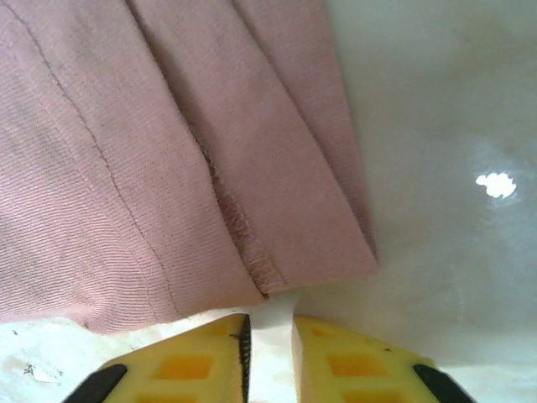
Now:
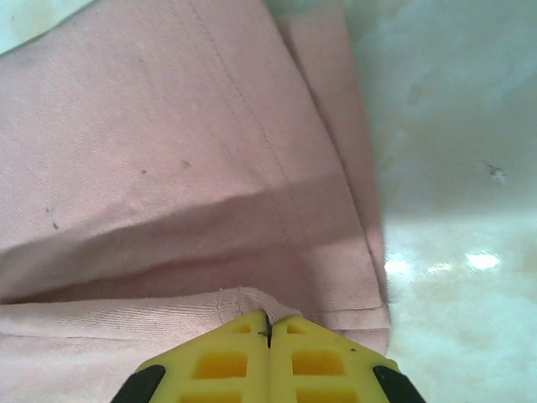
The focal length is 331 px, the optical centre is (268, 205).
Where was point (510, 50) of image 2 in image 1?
out of view
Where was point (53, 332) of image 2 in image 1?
out of view
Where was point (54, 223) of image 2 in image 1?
out of view
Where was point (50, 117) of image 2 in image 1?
out of view
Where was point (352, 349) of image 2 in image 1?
on the gripper
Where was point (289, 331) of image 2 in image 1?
on the gripper
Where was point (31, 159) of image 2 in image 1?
out of view
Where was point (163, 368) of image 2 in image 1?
on the gripper
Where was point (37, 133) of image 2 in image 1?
out of view
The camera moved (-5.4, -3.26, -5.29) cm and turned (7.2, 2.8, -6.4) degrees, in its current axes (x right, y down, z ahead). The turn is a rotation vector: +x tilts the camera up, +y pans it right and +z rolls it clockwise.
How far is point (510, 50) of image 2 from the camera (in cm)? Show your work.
Same point in image 1: out of view, so can't triangulate
Estimated depth: about 9.1 cm
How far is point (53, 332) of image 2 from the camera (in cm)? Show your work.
Same point in image 1: out of view, so can't triangulate
Estimated depth: about 15.4 cm
